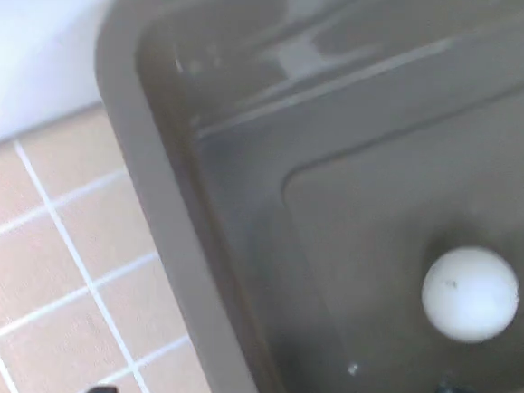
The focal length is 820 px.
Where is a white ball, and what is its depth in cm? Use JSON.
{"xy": [471, 281], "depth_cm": 34.3}
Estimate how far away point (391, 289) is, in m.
0.366
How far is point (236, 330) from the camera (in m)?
0.280
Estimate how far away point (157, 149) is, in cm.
27.0
